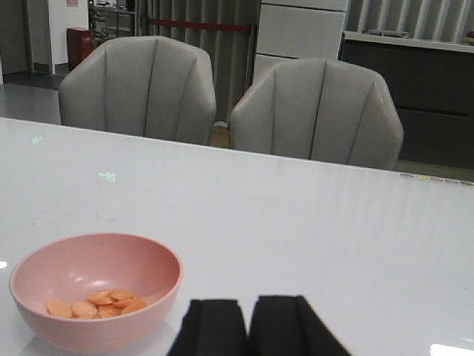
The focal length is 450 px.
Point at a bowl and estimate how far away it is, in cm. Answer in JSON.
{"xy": [74, 267], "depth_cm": 41.9}
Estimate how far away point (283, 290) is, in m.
0.47
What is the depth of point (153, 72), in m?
1.41
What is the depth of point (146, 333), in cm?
35.0
